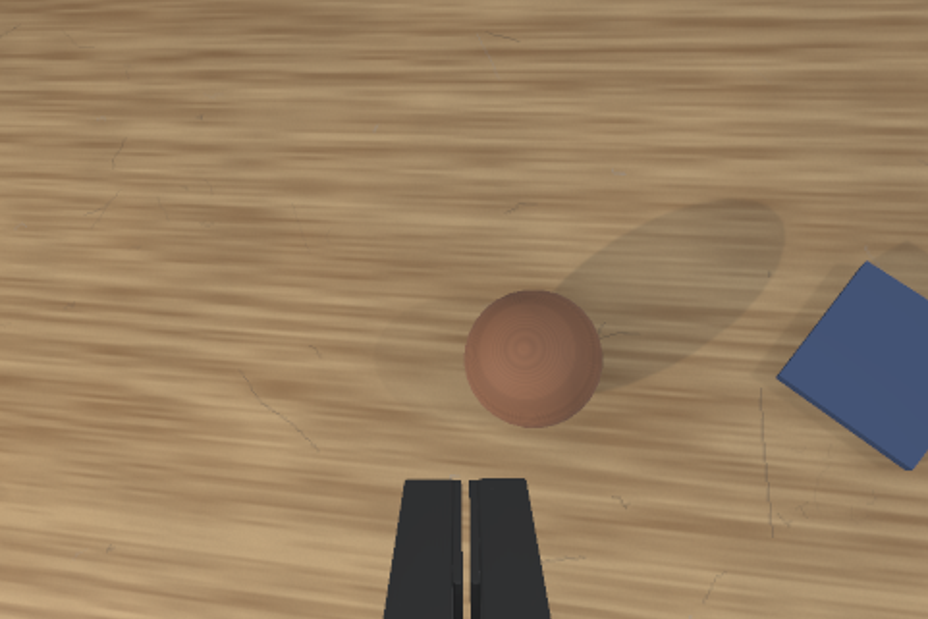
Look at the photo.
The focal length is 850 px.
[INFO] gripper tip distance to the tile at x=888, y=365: 7.4 inches
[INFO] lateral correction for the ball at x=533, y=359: 0.8 inches to the right
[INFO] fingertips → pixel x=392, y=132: 8.6 inches
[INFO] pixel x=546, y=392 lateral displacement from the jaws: 1.0 inches to the right
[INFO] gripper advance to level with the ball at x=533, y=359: 4.6 inches
